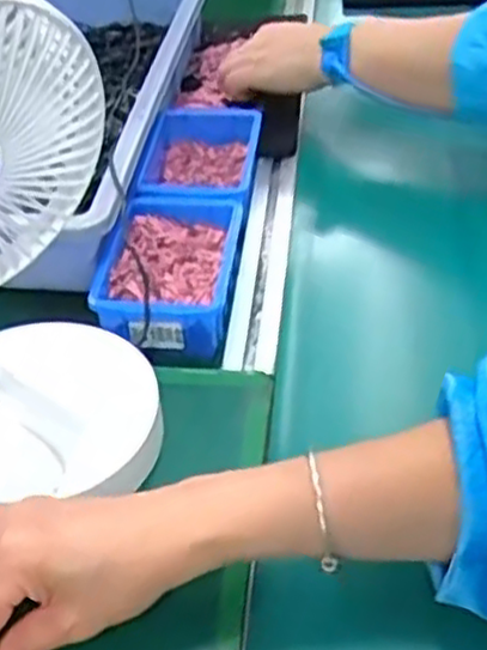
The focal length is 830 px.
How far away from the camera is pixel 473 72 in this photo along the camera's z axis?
692 mm

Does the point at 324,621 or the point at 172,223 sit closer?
the point at 324,621

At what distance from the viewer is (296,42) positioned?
80.4cm

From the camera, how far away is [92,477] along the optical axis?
19.48 inches

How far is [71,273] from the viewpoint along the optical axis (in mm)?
626

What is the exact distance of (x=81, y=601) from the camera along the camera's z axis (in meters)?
0.375

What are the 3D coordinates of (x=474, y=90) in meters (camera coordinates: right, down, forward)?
(0.184, -0.186, 0.705)

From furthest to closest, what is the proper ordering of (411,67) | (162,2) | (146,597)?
(162,2), (411,67), (146,597)

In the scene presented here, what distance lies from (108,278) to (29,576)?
29.0cm

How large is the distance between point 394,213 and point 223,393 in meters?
0.309

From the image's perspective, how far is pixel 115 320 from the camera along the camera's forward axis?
0.587m

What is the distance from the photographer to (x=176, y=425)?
0.533 meters

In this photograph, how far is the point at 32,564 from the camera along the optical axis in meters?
0.366

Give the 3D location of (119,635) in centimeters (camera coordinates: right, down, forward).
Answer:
(-6.4, 15.9, 41.2)

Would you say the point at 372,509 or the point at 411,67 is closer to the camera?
the point at 372,509

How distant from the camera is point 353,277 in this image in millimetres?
789

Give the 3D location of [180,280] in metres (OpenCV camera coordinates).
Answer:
(-0.049, -0.033, 0.632)

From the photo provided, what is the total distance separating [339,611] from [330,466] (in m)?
0.089

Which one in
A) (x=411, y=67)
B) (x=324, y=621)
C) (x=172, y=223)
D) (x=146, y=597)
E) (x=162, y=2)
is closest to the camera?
(x=146, y=597)

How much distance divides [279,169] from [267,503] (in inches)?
18.43

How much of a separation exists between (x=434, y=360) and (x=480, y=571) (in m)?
0.391

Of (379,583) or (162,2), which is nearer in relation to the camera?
(379,583)

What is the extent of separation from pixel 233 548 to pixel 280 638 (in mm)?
79
